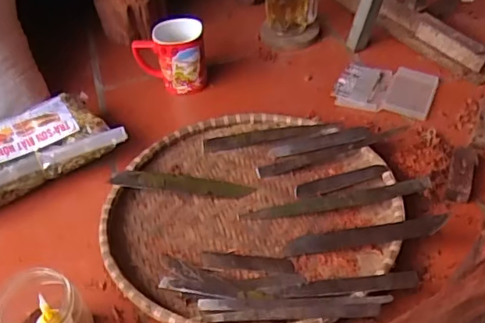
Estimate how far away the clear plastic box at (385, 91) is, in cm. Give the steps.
Endpoints: (337, 81), (434, 98)
Physical size ≈ 14.5 cm
Size in pixels = √((434 − 337)² + (98 − 81)²) = 98 px
Focal length ≈ 530 px
Distance = focal length × physical size / size in pixels = 530 × 14.5 / 98 = 78.4 cm
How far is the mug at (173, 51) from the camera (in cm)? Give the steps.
Endpoints: (179, 16), (179, 95)
Physical size ≈ 12.0 cm
Size in pixels = 95 − 16 = 79 px
Distance = focal length × physical size / size in pixels = 530 × 12.0 / 79 = 80.5 cm
